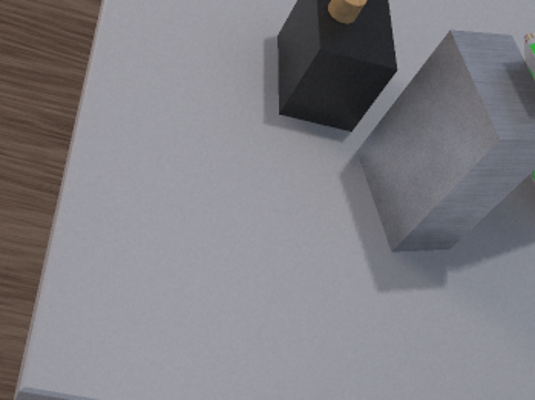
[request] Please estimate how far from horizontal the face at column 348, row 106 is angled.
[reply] 90°
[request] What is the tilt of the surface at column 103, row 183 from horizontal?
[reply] 0°
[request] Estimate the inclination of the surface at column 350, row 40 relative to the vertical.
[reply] 90°
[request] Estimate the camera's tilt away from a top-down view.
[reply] 39°
